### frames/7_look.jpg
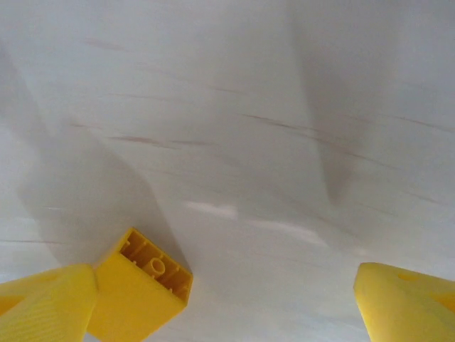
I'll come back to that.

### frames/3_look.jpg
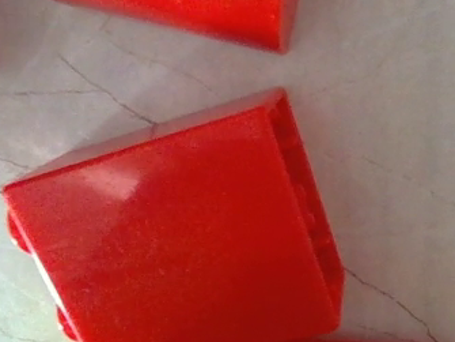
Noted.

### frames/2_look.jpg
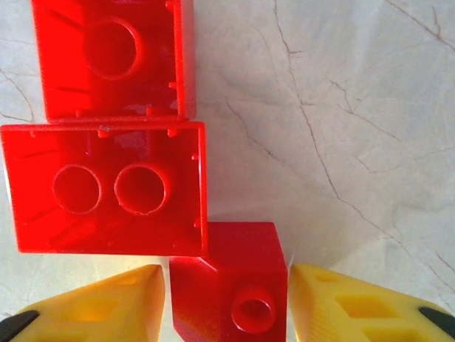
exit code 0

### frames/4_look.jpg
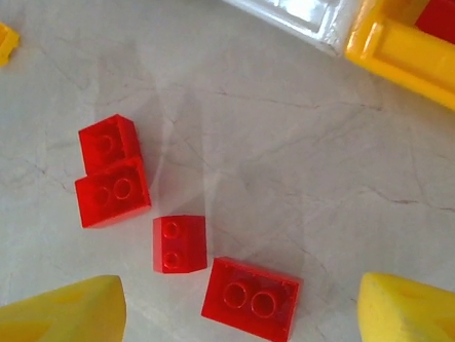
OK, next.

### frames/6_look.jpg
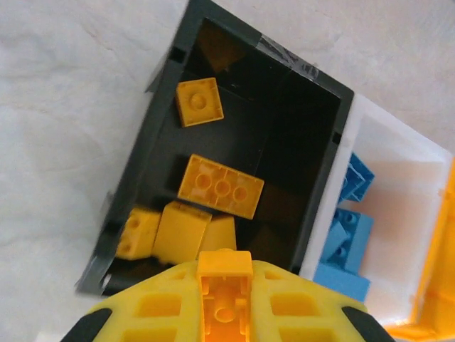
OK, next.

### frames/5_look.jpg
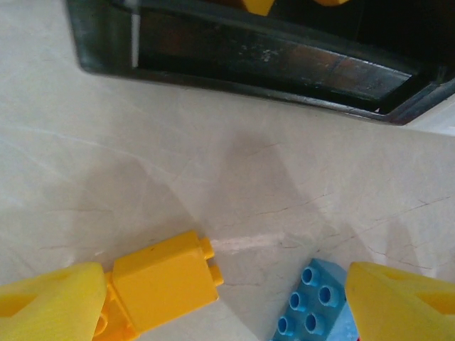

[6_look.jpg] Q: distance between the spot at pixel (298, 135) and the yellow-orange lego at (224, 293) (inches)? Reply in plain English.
In the real scene, the spot at pixel (298, 135) and the yellow-orange lego at (224, 293) are separated by 6.2 in, point to point.
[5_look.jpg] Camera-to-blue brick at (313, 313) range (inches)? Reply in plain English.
In camera coordinates, the blue brick at (313, 313) has a depth of 5.5 in.
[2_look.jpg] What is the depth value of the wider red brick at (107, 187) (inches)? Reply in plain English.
The camera sees the wider red brick at (107, 187) at a depth of 2.7 in.
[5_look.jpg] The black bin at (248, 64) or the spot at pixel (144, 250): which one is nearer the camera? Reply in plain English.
Looking at the black bin at (248, 64) and the spot at pixel (144, 250), the camera sits closer to the black bin at (248, 64).
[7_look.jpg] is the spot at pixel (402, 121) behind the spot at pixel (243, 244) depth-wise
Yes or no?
no
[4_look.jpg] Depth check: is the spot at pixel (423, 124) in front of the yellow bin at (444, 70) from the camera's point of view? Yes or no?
no
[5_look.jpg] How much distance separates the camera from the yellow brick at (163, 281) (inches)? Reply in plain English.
The depth of the yellow brick at (163, 281) is 4.7 in.
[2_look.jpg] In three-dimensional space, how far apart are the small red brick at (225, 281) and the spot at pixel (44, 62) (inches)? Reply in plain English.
The distance of the small red brick at (225, 281) from the spot at pixel (44, 62) is about 2.5 in.
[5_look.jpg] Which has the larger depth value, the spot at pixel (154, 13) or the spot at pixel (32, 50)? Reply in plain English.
Between the spot at pixel (32, 50) and the spot at pixel (154, 13), the one that lies farther from the camera is the spot at pixel (32, 50).
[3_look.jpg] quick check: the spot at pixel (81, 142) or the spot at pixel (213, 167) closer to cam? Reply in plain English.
Between the spot at pixel (81, 142) and the spot at pixel (213, 167), the lens is nearest to the spot at pixel (213, 167).
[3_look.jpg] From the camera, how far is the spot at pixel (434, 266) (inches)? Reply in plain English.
The camera is separated from the spot at pixel (434, 266) by 3.1 in.
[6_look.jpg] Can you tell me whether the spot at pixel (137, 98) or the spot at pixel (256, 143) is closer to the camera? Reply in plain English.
Looking at the spot at pixel (137, 98) and the spot at pixel (256, 143), what sits nearer the lens is the spot at pixel (137, 98).
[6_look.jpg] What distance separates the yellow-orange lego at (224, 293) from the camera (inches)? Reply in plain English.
The yellow-orange lego at (224, 293) has a depth from the camera of 3.1 in.
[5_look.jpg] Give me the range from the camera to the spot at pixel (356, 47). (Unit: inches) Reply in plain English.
The spot at pixel (356, 47) sits 3.3 in from the camera.
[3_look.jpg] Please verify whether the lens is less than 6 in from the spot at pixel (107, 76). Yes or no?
yes
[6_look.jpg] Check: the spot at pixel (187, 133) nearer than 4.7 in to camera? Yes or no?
no
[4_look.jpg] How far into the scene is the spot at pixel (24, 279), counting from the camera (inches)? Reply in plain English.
The spot at pixel (24, 279) is at a depth of 11.5 in.
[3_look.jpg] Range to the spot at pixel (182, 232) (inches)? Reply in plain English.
The range from the camera to the spot at pixel (182, 232) is 2.8 in.
